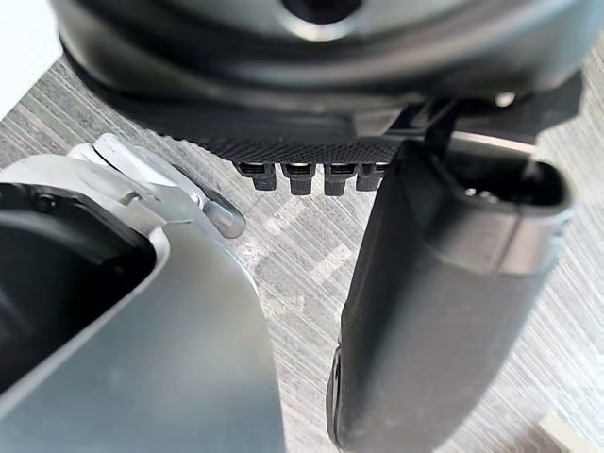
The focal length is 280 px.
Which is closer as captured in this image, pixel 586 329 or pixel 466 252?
pixel 466 252

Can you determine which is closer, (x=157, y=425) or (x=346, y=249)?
(x=157, y=425)

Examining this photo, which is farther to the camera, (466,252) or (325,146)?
(325,146)

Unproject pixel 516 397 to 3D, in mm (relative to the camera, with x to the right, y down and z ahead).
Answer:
(658, 518, 926)

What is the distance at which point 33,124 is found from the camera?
48.9cm

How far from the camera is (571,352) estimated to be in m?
0.936

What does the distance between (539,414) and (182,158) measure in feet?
4.436

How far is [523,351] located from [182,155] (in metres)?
1.089

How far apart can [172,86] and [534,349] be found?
3.829 feet

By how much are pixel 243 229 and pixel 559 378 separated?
3.772 feet

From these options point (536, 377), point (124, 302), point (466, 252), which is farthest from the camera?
point (536, 377)

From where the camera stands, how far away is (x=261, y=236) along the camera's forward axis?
24.31 inches

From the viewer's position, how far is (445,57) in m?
0.039

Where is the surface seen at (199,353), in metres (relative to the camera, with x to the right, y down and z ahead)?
(-0.032, 0.031, 0.078)

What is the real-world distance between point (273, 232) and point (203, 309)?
0.534 meters

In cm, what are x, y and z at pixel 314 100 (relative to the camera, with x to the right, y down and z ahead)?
(0.0, -2.3, 4.6)

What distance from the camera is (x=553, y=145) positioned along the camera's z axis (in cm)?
72.8

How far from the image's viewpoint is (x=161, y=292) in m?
0.083

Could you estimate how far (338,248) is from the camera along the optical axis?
0.666 metres

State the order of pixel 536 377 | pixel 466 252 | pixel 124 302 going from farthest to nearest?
pixel 536 377 > pixel 124 302 > pixel 466 252

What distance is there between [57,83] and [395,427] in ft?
2.290

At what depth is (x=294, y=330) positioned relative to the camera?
2.266 feet

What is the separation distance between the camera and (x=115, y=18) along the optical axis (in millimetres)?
40
